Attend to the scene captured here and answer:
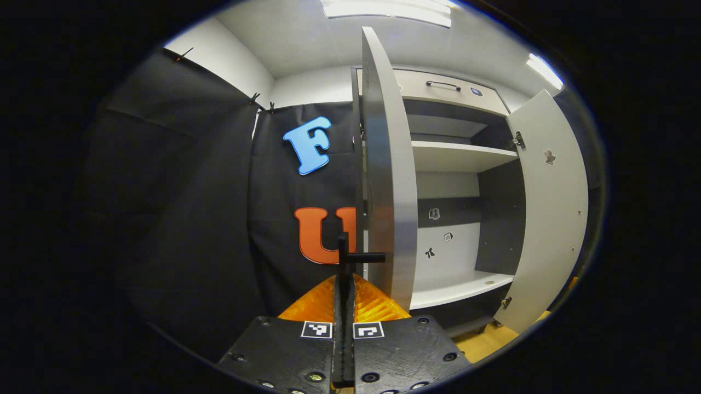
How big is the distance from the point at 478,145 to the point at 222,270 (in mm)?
1185

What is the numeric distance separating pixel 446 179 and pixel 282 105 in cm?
154.7

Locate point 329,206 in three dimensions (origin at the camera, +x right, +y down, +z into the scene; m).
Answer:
(-0.093, 0.037, 0.805)

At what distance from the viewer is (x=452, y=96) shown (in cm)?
33.3

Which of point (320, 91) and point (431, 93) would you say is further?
point (320, 91)

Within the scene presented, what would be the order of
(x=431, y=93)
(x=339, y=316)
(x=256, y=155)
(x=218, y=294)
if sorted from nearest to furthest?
(x=339, y=316) < (x=431, y=93) < (x=218, y=294) < (x=256, y=155)

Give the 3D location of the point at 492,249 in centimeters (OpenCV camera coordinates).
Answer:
(54.8, 22.1, 47.7)

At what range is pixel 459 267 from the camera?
589 mm

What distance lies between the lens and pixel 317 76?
131.4 cm

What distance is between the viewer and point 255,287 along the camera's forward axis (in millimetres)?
700

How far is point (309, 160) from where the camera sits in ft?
2.67

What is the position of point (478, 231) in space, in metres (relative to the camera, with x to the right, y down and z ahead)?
(0.541, 0.156, 0.579)

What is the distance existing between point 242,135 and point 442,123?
2.802ft

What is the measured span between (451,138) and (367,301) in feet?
2.33

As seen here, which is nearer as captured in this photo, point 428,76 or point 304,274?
point 428,76

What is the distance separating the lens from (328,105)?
33.63 inches

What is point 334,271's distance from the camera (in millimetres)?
782

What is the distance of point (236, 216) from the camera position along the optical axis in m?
0.67

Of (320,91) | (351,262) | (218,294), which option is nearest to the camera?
(351,262)

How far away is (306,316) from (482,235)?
759 mm

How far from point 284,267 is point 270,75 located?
2.01 m

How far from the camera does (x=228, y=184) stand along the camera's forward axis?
2.031ft

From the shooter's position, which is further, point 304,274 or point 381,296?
point 304,274
